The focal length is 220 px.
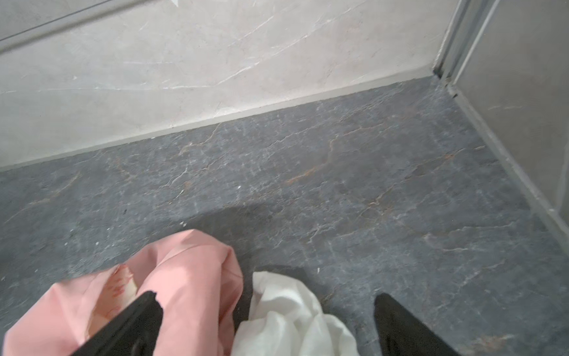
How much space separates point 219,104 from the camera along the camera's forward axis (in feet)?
1.539

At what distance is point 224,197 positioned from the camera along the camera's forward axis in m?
0.365

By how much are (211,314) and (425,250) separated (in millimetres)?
253

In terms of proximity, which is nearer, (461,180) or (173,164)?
(461,180)

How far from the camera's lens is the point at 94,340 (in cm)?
6.0

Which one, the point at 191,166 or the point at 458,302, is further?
the point at 191,166

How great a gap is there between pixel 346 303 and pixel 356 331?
26 mm

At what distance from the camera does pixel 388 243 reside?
0.956 ft

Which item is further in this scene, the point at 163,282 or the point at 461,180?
the point at 461,180

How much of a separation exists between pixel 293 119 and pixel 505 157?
33.6 cm

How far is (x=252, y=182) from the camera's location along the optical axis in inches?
14.59

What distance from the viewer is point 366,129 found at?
0.385 m

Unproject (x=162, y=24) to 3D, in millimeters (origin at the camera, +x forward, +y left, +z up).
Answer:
(339, 199, 234)

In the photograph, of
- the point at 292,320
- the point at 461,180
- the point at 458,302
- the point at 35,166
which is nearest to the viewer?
the point at 292,320

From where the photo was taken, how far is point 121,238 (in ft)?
1.174

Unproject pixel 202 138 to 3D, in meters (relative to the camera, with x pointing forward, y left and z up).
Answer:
(0.444, 0.174, 0.077)

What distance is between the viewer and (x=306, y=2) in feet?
1.122

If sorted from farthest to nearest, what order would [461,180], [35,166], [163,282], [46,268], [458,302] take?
1. [35,166]
2. [46,268]
3. [461,180]
4. [458,302]
5. [163,282]

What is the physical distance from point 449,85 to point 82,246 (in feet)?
2.361

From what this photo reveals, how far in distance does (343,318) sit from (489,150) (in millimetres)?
296

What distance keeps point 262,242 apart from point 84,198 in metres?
0.395

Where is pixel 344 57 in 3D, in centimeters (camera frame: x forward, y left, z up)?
(41.9, -11.0, 21.1)

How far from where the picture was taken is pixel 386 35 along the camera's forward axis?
397mm
